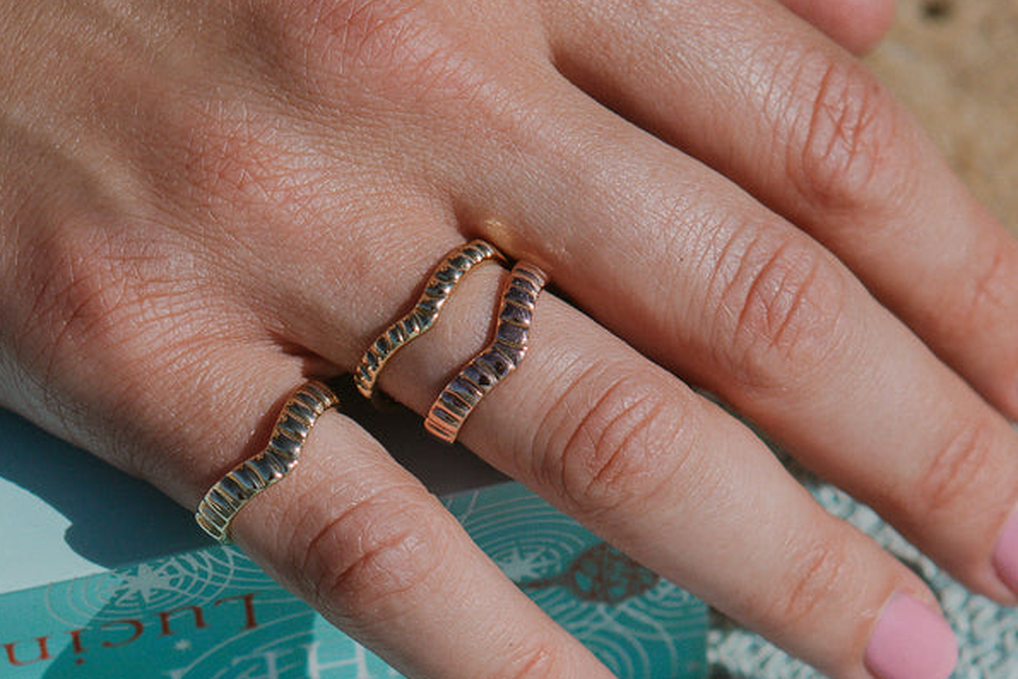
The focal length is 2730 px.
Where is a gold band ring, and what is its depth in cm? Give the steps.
Position in the image: (490, 356)
Edges: (437, 438), (543, 271)
Span in the image = sqrt((543 - 437)^2 + (438 - 271)^2) = 198 px
True span: about 1.9 cm
Distance from the camera = focal length * true span / span in the image = 2730 * 1.9 / 198 = 26.2 cm
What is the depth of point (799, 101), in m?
0.277
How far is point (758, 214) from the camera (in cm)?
27.3
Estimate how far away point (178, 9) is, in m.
0.271
